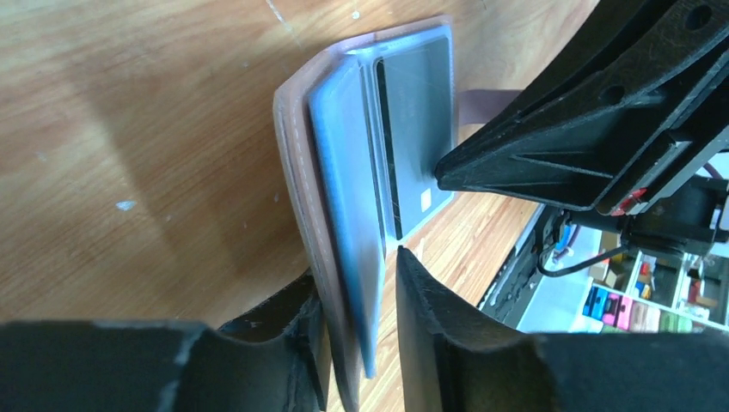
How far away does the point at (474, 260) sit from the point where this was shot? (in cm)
29cm.
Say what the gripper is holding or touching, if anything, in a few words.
A flat blue object
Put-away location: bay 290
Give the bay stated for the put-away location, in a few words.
Bay 290
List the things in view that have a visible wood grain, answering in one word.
Table
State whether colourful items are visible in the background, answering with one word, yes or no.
Yes
